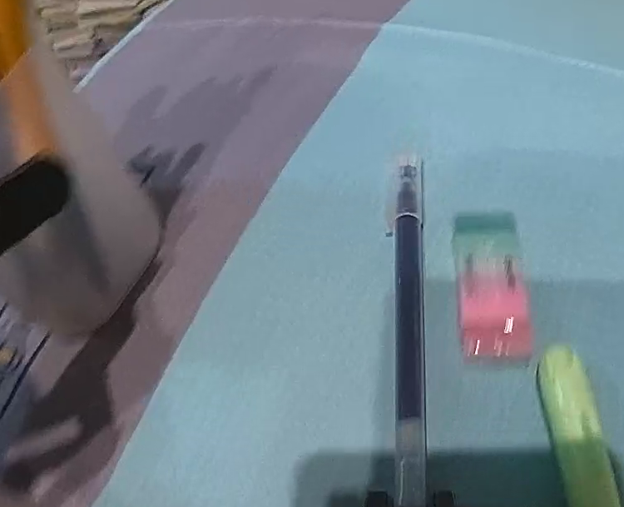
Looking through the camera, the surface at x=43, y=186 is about 13.0 cm away.
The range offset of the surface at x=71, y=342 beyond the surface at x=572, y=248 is 2.8 cm.
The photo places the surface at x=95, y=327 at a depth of 17.7 cm.
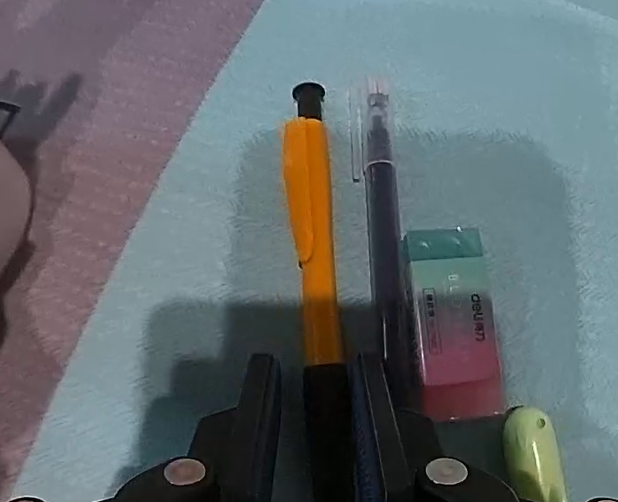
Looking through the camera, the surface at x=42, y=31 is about 16.7 cm away.
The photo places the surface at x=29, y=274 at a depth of 13.8 cm.
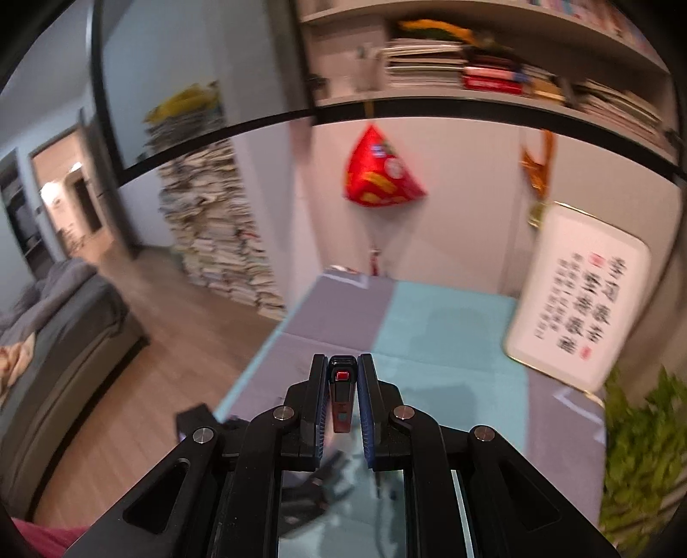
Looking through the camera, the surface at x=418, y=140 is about 50.8 cm away.
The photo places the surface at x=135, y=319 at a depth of 112.5 cm.
